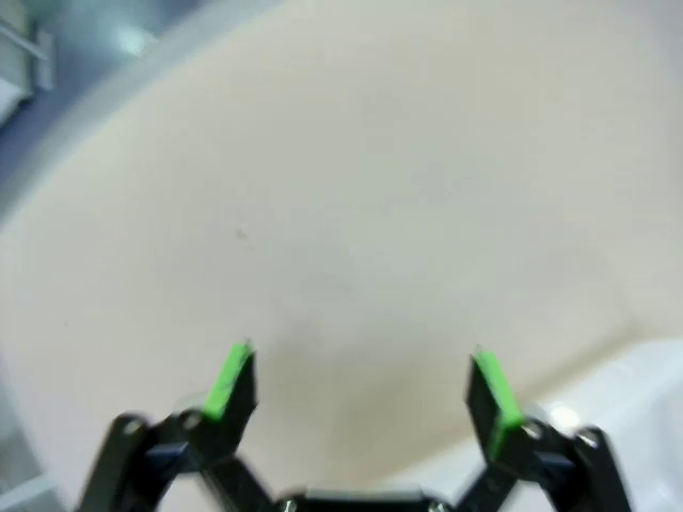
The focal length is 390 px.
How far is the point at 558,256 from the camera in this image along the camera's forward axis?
221 millimetres

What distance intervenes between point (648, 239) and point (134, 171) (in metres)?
0.379

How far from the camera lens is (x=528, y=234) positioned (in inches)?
8.81

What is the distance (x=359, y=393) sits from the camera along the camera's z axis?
0.736 feet

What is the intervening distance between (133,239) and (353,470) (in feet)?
0.698

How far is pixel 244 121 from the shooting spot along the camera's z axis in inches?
9.75

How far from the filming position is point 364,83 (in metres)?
0.242

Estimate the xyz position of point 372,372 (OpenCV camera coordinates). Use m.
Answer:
(0.024, 0.065, 0.225)

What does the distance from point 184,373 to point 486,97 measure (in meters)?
0.274

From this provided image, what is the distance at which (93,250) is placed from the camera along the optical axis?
0.812 feet

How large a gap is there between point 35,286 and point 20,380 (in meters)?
0.086

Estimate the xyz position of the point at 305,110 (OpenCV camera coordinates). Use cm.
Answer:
(-1.8, -10.3, 24.4)

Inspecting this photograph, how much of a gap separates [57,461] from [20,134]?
135.2 centimetres

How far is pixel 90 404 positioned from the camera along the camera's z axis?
23.6 cm

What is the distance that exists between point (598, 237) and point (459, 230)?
4.03 inches

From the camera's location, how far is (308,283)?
234 millimetres

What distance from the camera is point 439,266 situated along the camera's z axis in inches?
8.96

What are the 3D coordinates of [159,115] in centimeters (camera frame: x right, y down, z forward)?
(-12.9, -11.1, 25.5)
